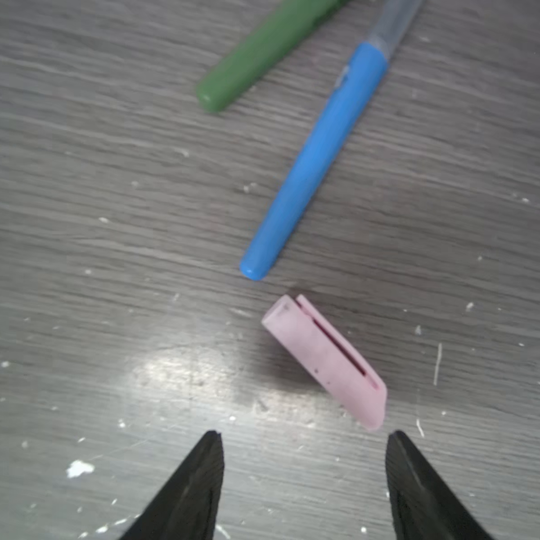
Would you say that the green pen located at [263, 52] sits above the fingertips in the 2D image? Yes.
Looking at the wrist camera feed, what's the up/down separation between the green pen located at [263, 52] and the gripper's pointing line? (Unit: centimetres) 10.4 cm up.
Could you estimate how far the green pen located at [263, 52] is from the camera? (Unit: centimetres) Roughly 10.0 cm.
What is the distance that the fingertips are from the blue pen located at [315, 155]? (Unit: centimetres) Roughly 8.7 cm.
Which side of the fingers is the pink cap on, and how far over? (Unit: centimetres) 0.5 cm to the right.
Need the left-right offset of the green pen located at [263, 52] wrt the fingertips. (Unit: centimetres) 1.6 cm to the left.
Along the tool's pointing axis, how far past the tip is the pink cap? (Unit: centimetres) Roughly 3.0 cm.
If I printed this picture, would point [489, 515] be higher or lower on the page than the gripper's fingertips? Lower.
